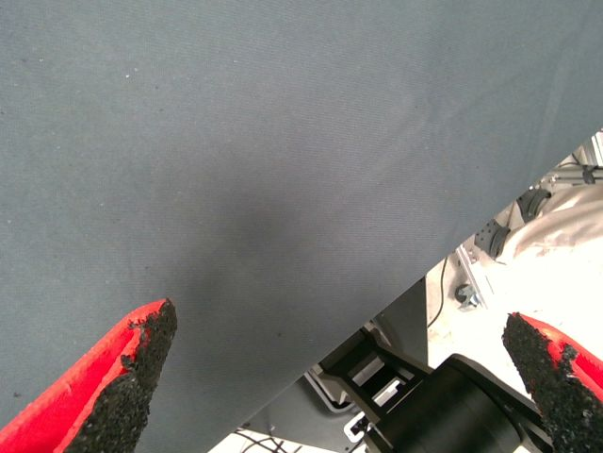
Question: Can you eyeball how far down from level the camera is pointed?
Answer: 69 deg.

